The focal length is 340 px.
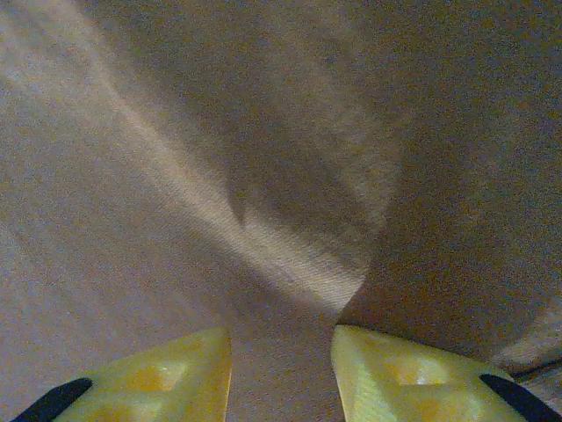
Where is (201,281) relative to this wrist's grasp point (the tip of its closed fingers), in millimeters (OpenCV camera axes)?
(-26, -14, 11)

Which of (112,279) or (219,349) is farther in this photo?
(112,279)

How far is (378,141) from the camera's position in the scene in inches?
2.85

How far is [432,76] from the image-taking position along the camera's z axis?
0.065 m

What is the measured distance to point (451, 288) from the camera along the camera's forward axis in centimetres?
7.7

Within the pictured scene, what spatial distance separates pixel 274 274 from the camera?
0.307 ft

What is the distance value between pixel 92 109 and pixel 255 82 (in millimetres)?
52

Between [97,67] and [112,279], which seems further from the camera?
[112,279]

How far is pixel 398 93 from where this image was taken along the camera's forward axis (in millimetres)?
68

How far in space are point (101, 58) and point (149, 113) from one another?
0.78 inches

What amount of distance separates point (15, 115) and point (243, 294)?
9.4 cm

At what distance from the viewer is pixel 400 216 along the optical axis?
2.99 inches

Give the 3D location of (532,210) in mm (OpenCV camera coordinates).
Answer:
(49, 0, 66)

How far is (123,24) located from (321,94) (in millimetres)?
54

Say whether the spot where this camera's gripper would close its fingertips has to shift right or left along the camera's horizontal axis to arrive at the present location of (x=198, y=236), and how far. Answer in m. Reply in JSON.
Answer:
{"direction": "left", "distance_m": 0.025}

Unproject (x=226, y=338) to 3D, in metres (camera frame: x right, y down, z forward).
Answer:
(-0.014, 0.032, 0.087)

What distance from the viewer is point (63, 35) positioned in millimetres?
93

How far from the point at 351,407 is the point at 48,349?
14.3 centimetres

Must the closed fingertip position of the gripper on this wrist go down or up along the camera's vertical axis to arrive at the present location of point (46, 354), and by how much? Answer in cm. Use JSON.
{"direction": "down", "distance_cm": 3.0}

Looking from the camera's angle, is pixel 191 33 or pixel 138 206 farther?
pixel 138 206

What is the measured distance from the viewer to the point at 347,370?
0.082 metres

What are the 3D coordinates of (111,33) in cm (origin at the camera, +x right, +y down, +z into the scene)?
(-4.4, -4.6, 8.7)

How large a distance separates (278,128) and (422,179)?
3.4cm

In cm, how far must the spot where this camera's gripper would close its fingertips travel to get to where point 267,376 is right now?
2.3

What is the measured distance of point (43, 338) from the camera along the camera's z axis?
151 mm
